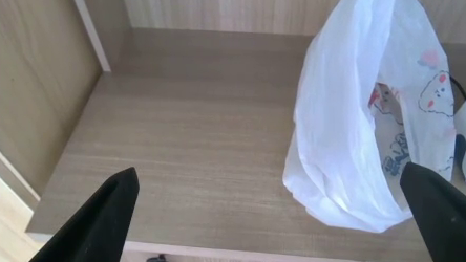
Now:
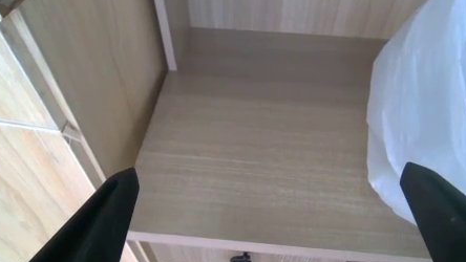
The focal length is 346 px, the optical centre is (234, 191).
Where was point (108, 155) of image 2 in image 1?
[27, 157]
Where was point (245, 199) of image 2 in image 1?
[159, 200]
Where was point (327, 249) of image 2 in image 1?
[235, 250]
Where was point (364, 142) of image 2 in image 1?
[289, 141]
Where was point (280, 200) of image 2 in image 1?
[195, 201]
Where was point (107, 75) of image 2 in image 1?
[18, 78]
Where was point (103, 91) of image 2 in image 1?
[14, 94]
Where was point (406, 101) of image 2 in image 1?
[314, 100]
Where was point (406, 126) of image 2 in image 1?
[314, 125]
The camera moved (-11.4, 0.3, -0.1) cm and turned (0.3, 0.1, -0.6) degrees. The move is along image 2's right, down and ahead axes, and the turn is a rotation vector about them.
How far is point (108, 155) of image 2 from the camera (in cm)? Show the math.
Match in image 1: (27, 157)
Lens distortion: small
Without the rotation = (27, 157) rotated by (-0.3, -0.1, 0.6) degrees = (27, 157)
Parallax in x = 27 - 108 = -81 px
Pixels from centre = 27 - 234 = -207 px
Depth = (focal length × move right - pixels from centre × move ahead) / parallax = (346 × (-11.4) - (-207) × (-0.1)) / (-81) = (-3944.4 - 20.7) / (-81) = -3965.1 / (-81) = 49.0 cm
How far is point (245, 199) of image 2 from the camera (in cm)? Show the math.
Match in image 1: (159, 200)
Lens distortion: small
Without the rotation = (159, 200) rotated by (-0.3, -0.1, 0.6) degrees = (158, 201)
Parallax in x = 158 - 245 = -87 px
Pixels from centre = 158 - 234 = -76 px
Depth = (focal length × move right - pixels from centre × move ahead) / parallax = (346 × (-11.4) - (-76) × (-0.1)) / (-87) = (-3944.4 - 7.6) / (-87) = -3952 / (-87) = 45.4 cm
